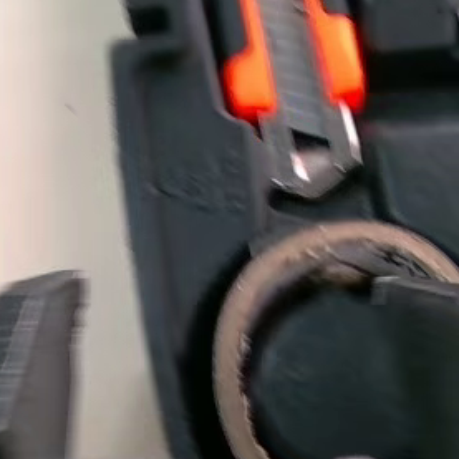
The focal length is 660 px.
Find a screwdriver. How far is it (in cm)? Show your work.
Pixel: (294, 80)
Edges: (218, 46), (347, 14)
Span in pixels = sqrt((347 - 218)^2 + (46 - 14)^2) = 133 px
Actual span: about 2.9 cm
Distance from the camera = focal length * actual span / span in pixels = 660 * 2.9 / 133 = 14.4 cm
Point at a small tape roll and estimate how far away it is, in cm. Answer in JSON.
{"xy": [335, 254], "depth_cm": 11.7}
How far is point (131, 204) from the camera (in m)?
0.123
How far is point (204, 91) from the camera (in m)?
0.134
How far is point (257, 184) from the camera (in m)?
0.126
